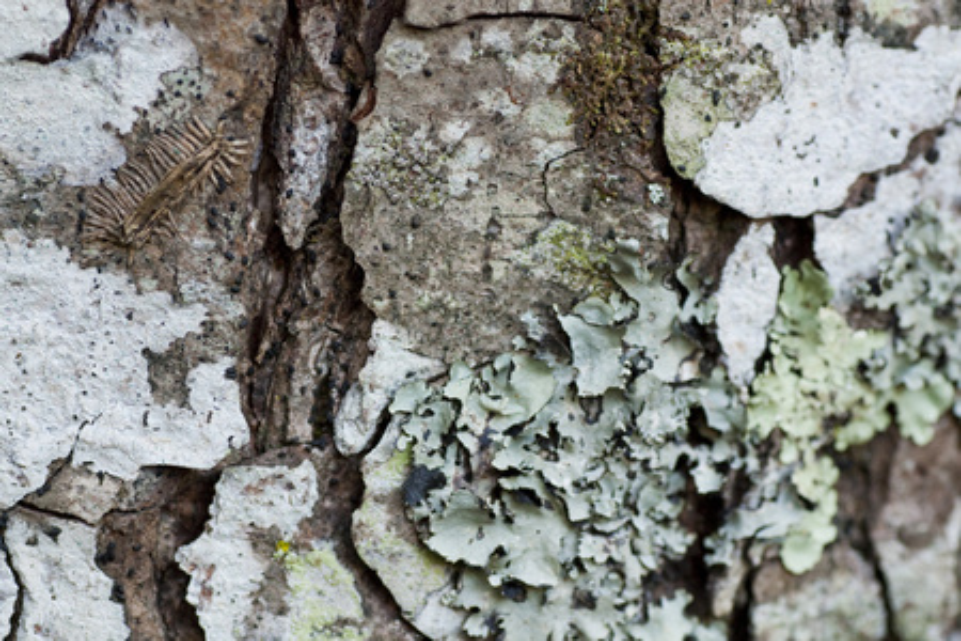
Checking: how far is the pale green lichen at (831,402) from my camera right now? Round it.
20cm
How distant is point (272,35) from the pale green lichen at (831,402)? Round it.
11cm
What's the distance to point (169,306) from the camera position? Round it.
21cm
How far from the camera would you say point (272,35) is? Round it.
20cm
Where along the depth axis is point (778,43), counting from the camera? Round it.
20cm
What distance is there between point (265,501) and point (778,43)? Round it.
11cm
